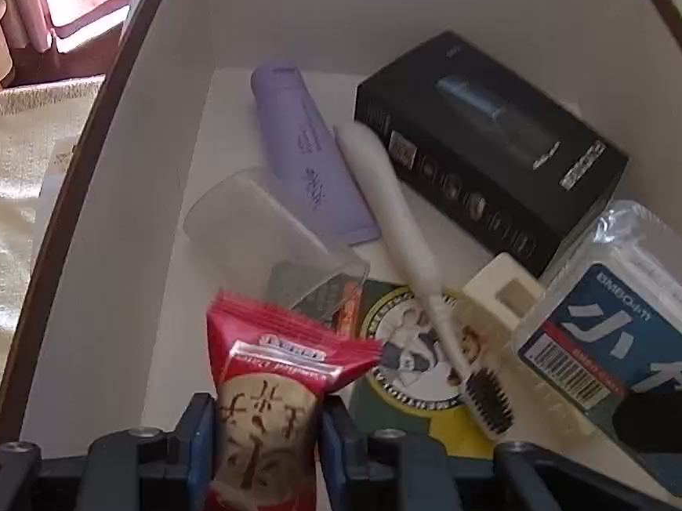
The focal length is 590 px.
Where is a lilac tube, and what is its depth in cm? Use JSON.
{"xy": [302, 149], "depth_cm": 29.1}
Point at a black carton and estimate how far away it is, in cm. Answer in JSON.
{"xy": [476, 139], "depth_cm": 26.0}
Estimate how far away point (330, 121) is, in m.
0.323
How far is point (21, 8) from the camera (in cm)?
137.4
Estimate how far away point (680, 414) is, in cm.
11.5
